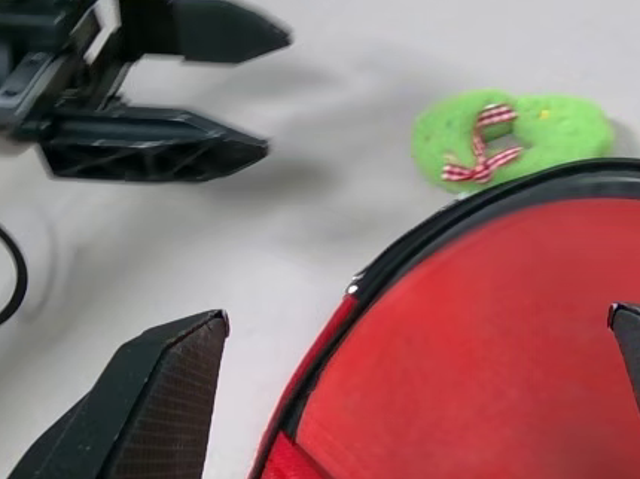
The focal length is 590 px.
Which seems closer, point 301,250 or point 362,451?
point 362,451

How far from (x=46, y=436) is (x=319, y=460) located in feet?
0.396

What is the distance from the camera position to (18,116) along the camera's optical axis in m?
0.204

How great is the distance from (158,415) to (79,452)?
0.039 feet

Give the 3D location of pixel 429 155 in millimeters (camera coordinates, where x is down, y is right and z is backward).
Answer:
(-36, 48, -256)

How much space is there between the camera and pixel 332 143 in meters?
0.307

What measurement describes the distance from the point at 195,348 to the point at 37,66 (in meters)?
0.169

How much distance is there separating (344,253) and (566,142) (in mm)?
103

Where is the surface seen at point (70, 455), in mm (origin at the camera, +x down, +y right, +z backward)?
(23, -27, -63)

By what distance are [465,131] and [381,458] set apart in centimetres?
14.7

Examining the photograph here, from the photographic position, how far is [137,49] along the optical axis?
0.899ft

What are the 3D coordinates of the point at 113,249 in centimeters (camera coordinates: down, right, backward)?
(0.5, -11.0, -32.0)

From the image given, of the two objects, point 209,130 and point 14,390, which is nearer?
point 209,130

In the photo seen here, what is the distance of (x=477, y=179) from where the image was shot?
0.787 ft

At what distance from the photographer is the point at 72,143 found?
0.216 metres

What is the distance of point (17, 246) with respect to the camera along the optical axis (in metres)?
0.347

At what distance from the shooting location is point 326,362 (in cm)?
19.6

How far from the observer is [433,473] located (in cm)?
16.2

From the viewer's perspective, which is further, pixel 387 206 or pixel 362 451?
pixel 387 206

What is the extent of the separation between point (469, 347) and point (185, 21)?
185 millimetres

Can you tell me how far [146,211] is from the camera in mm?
328
